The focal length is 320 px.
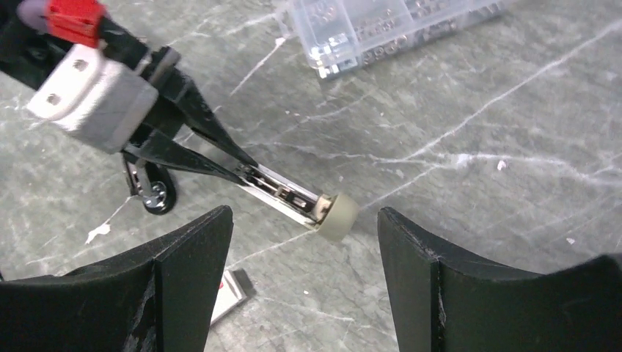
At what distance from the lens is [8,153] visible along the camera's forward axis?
415mm

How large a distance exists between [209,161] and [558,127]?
0.301 meters

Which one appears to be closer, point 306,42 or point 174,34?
point 306,42

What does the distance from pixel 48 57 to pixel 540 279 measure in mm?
287

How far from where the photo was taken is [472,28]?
0.315m

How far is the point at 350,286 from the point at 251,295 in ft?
0.307

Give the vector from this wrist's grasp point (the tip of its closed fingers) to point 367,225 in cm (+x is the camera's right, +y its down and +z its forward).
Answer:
(5.2, 2.7, 13.8)

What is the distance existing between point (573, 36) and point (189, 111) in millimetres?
345

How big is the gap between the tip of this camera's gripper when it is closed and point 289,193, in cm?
13.6

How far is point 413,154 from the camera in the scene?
0.295 meters

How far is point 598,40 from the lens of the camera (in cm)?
28.4

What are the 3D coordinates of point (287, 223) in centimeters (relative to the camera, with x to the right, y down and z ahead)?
(-2.8, 4.7, 30.5)

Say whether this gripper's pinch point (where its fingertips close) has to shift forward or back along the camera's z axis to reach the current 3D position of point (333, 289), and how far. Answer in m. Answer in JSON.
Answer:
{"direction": "forward", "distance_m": 0.130}

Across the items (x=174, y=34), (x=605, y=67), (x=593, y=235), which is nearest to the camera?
(x=593, y=235)

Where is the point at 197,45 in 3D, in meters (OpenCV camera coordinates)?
(-0.147, -0.158, 0.390)

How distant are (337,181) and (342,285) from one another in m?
0.094

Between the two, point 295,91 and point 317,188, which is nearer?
point 317,188

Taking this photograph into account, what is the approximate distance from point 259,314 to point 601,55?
0.384 meters

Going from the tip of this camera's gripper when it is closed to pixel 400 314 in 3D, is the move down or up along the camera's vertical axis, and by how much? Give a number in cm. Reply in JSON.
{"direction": "down", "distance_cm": 3.1}

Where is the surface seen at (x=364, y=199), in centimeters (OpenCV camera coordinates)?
(4.4, 2.3, 29.4)

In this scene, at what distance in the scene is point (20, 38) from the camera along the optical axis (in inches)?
7.74

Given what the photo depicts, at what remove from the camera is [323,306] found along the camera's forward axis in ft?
0.910

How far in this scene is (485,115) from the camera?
0.949 feet

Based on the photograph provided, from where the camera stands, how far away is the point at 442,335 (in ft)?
0.244

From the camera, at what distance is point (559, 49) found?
0.290 m

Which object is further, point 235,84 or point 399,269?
point 235,84

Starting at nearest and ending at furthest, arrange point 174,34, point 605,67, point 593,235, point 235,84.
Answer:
1. point 593,235
2. point 605,67
3. point 235,84
4. point 174,34
